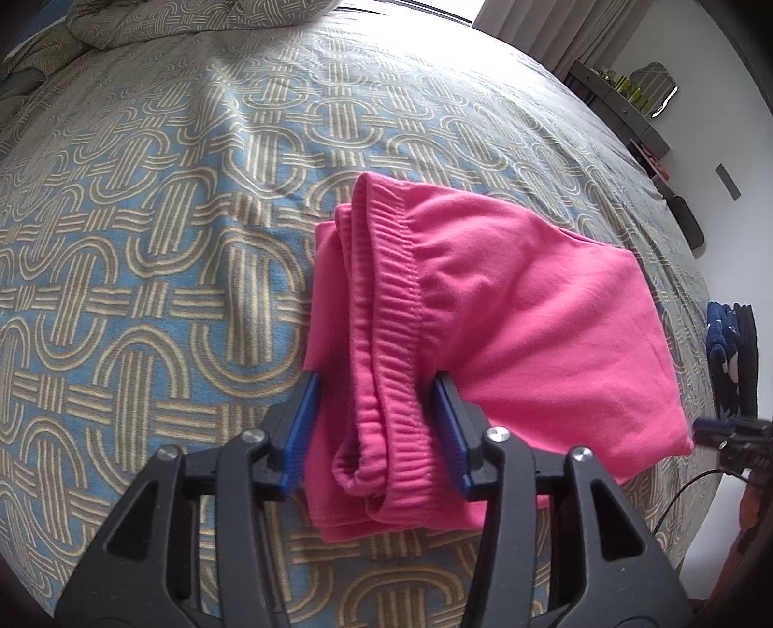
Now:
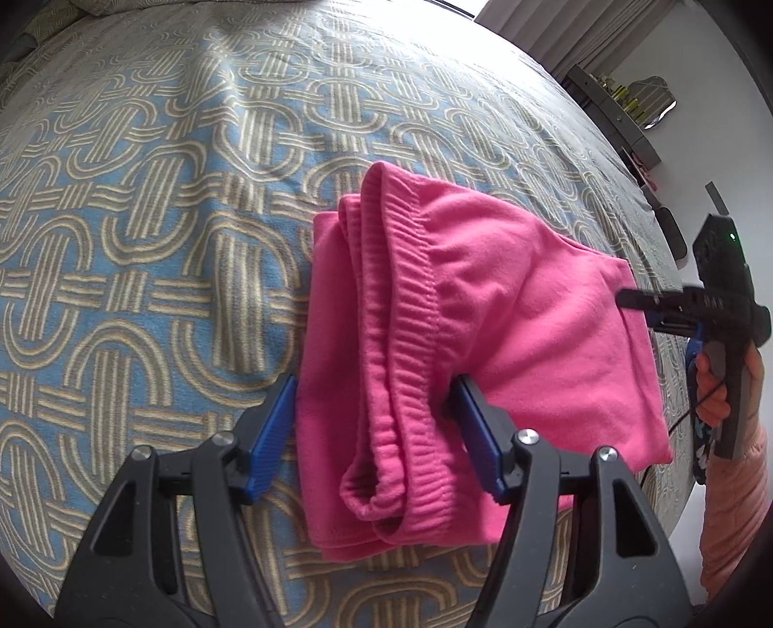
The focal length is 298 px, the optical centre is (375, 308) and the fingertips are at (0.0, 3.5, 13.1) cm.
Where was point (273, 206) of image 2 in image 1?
[279, 219]
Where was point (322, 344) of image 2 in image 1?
[323, 339]
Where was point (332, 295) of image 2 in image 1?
[330, 295]
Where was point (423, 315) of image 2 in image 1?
[406, 306]
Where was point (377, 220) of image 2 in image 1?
[364, 224]
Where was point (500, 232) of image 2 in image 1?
[487, 228]
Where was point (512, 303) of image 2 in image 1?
[502, 295]
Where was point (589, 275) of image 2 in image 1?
[591, 265]
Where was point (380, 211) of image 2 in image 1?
[366, 216]
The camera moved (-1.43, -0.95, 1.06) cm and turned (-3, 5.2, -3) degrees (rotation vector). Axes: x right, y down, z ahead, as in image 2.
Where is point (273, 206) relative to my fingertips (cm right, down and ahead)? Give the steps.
Match in image 1: (279, 219)
Lens distortion: small
Without the rotation = (279, 219) rotated by (3, -5.2, 3) degrees = (252, 192)
Shift in x = 252 - 273 = -21 px
Pixels from centre = 252 - 375 = -123 px
Depth = (focal length · move right - pixels from centre · move ahead) / shift = (298 · (-1.43) - (-123) · 1.06) / (-21) = (-426.14 - (-130.38)) / (-21) = -295.76 / (-21) = 14.1 cm
Right of the camera ≈ -5.3 cm
Down from the camera ≈ -5.3 cm
From the fingertips = (right, down, depth) - fingertips = (-5.3, -5.3, 14.1) - (0.0, 3.5, 13.1) = (-5.3, -8.8, 1.0) cm
Between the fingers? no
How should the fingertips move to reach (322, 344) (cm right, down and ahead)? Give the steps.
Match in image 1: (323, 339)
Lens distortion: small
Without the rotation = (323, 339) rotated by (3, -5.2, 3) degrees = (294, 320)
Shift in x = 294 - 322 = -28 px
Pixels from centre = 294 - 375 = -81 px
Depth = (focal length · move right - pixels from centre · move ahead) / shift = (298 · (-1.43) - (-81) · 1.06) / (-28) = (-426.14 - (-85.86)) / (-28) = -340.28 / (-28) = 12.2 cm
Right of the camera = (x - centre x) · depth / focal length = (322 - 375) · 12.2 / 298 = -2.2 cm
Down from the camera = (y - centre y) · depth / focal length = (344 - 308) · 12.2 / 298 = 1.5 cm
From the fingertips = (right, down, depth) - fingertips = (-2.2, 1.5, 12.2) - (0.0, 3.5, 13.1) = (-2.2, -2.0, -0.9) cm
Between the fingers? no
